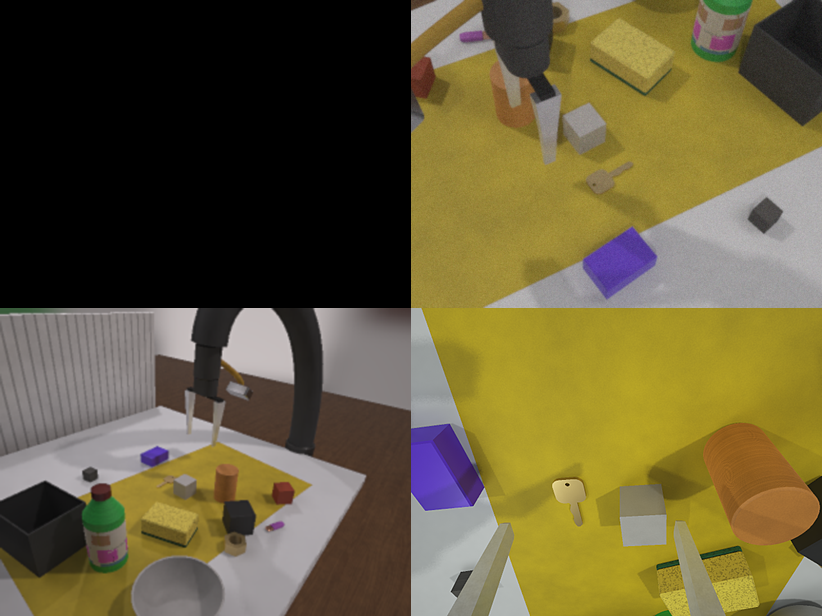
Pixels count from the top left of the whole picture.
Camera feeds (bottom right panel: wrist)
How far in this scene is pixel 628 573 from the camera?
0.34 m

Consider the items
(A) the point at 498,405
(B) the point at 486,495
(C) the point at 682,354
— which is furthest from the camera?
(B) the point at 486,495

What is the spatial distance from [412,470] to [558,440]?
11.1 centimetres

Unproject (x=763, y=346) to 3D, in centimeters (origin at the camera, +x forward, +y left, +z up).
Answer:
(18.4, -9.5, 7.5)

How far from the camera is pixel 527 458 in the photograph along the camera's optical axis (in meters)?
0.24

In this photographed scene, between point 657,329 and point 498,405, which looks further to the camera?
point 498,405

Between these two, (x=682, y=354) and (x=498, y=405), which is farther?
(x=498, y=405)

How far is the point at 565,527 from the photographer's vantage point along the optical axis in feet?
0.95

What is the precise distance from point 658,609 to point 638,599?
0.127ft

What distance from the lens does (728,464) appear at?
0.19 m

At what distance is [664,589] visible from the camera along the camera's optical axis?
0.973 feet

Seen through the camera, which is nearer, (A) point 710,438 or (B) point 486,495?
(A) point 710,438

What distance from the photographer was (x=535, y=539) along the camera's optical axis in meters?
0.30

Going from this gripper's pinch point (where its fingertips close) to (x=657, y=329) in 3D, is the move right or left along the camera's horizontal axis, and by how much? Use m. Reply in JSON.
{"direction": "right", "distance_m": 0.037}

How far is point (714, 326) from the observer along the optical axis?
0.582 feet

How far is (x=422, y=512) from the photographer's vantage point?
11.05 inches

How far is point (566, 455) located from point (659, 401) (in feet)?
0.29

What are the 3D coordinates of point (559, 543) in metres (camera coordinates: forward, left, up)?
(0.305, 0.061, -0.088)

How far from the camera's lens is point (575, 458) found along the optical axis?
0.24 metres

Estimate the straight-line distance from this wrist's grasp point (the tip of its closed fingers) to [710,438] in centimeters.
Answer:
13.0

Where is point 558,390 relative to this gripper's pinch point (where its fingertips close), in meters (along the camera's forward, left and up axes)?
(0.066, 0.030, 0.083)

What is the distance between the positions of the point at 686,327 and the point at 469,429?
0.575ft

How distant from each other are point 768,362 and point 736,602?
0.24 meters

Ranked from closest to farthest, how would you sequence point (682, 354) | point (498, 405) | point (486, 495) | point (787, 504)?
point (787, 504), point (682, 354), point (498, 405), point (486, 495)

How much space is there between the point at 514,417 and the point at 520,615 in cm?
31.6

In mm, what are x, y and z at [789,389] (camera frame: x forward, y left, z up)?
(201, -122, 51)
